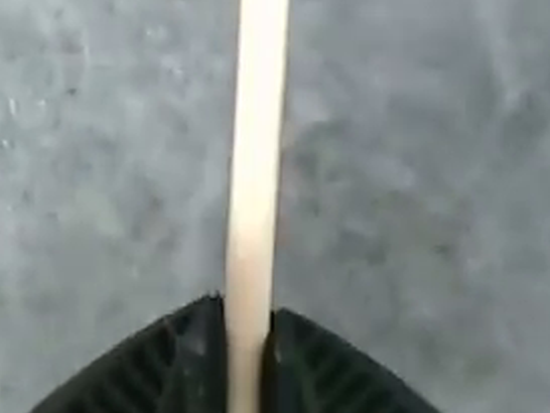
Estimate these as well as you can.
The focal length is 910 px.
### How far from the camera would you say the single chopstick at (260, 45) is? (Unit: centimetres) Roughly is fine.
14 centimetres

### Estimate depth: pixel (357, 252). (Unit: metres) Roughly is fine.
0.14 metres

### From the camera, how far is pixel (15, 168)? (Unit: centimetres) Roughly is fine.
14 centimetres

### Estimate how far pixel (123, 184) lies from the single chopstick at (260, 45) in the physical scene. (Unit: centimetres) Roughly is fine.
3 centimetres

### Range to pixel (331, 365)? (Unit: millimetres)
116 millimetres

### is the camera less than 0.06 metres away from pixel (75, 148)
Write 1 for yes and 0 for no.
0

